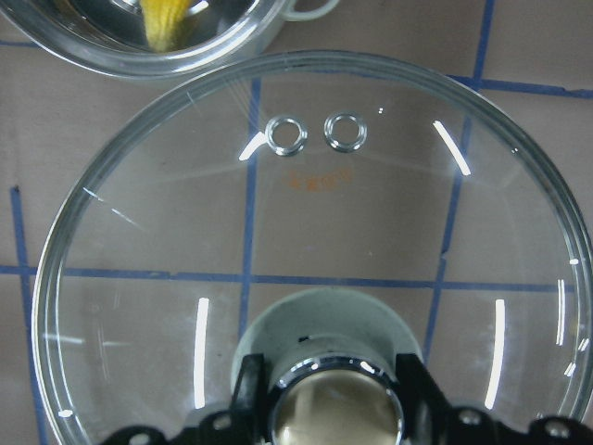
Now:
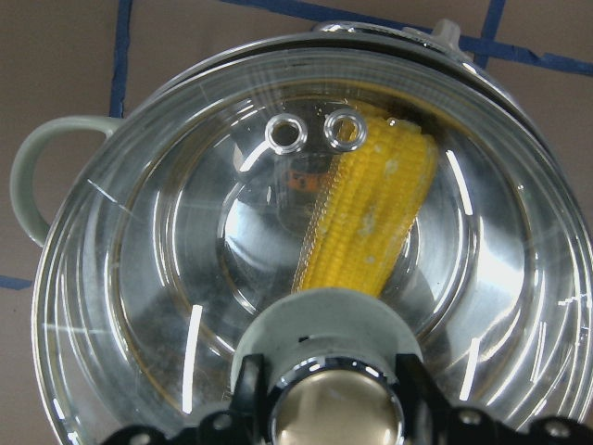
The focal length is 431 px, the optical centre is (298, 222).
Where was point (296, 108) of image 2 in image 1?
moved
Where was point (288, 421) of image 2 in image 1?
moved
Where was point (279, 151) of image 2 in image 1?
moved
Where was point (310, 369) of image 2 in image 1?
moved
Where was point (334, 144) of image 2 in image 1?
moved
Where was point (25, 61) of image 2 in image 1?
out of view
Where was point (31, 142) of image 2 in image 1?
out of view
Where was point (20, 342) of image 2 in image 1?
out of view
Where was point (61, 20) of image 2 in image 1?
out of view
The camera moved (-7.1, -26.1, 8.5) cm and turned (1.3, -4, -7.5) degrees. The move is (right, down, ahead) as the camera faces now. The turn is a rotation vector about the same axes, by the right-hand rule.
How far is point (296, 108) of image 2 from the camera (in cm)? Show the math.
Match in image 1: it moved, so can't triangulate
Estimated depth ≈ 20.3 cm
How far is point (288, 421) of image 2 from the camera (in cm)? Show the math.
Match in image 1: it moved, so can't triangulate
Estimated depth ≈ 13.0 cm
